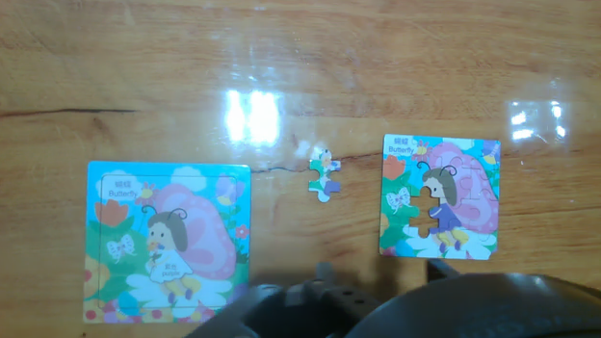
Tell me if the puzzle at pixel (440, 196) is nearer to the camera than 8 inches.
1) Yes
2) No
2
Distance of pixel (37, 310) from the lens?
1) 15.7 inches
2) 62.1 inches
3) 31.2 inches
4) 123.5 inches
1
How far from the camera would you say pixel (136, 122) is?
1) 30.0 inches
2) 16.3 inches
2
What is the distance between the camera and pixel (169, 298)?
1) 16.1 inches
2) 27.0 inches
1
If you stretched a string from pixel (538, 250) straight to the puzzle at pixel (440, 196), how long would it be?
1) 4.7 inches
2) 1.0 inches
3) 10.0 inches
4) 2.2 inches
1
